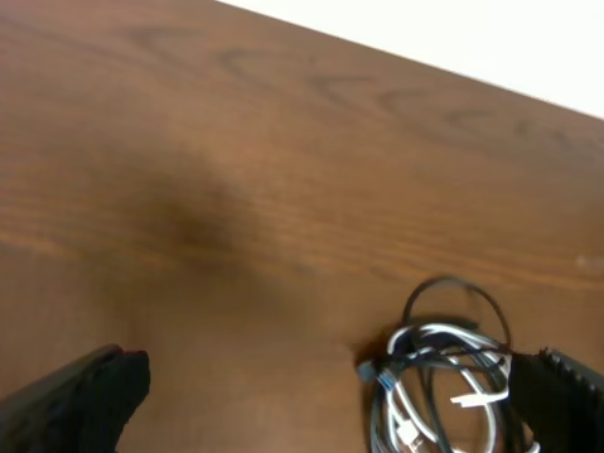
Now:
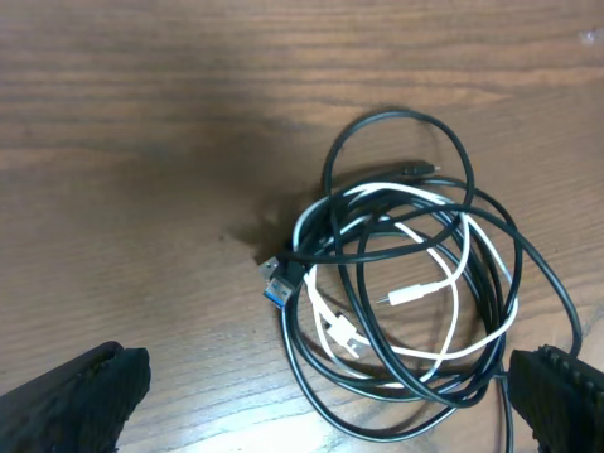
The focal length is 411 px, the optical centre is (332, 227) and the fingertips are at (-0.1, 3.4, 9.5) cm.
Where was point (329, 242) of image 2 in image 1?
[413, 357]
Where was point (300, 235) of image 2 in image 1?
[394, 347]
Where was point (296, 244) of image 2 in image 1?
[391, 352]
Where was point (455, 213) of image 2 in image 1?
[501, 355]
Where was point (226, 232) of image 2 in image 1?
[338, 339]
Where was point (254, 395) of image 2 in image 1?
out of view
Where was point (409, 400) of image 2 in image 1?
out of view
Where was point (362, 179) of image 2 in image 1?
[432, 321]
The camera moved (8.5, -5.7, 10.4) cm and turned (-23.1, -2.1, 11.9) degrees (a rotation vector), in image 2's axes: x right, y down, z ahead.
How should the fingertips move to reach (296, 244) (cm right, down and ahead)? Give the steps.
In image 1: (391, 352)
Lens distortion: small
With the camera's turn undone = (391, 352) rotated by (23.1, 2.1, -11.9) degrees = (411, 168)
Parallax in x = 411 - 296 = 115 px
Pixels from centre = 411 - 332 = 79 px
Depth = (focal length * move right - pixels from centre * move ahead) / parallax = (411 * 8.5 - 79 * 10.4) / 115 = (3493.5 - 821.6) / 115 = 2671.9 / 115 = 23.2 cm
Right of the camera = (x - centre x) * depth / focal length = (296 - 332) * 23.2 / 411 = -2.0 cm
Down from the camera = (y - centre y) * depth / focal length = (244 - 227) * 23.2 / 411 = 1.0 cm
From the fingertips = (right, down, depth) - fingertips = (-2.0, 1.0, 23.2) - (-0.1, 3.4, 9.5) = (-1.9, -2.4, 13.7) cm
Between the fingers? no
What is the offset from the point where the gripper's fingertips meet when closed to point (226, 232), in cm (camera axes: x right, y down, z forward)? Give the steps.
In image 1: (338, 339)
Lens distortion: small
With the camera's turn undone = (338, 339) rotated by (23.1, 2.1, -11.9) degrees = (358, 166)
Parallax in x = 358 - 226 = 132 px
Pixels from centre = 358 - 332 = 26 px
Depth = (focal length * move right - pixels from centre * move ahead) / parallax = (411 * 8.5 - 26 * 10.4) / 132 = (3493.5 - 270.4) / 132 = 3223.1 / 132 = 24.4 cm
Right of the camera = (x - centre x) * depth / focal length = (226 - 332) * 24.4 / 411 = -6.3 cm
Down from the camera = (y - centre y) * depth / focal length = (232 - 227) * 24.4 / 411 = 0.3 cm
From the fingertips = (right, down, depth) - fingertips = (-6.3, 0.3, 24.4) - (-0.1, 3.4, 9.5) = (-6.2, -3.1, 14.9) cm
Between the fingers? no
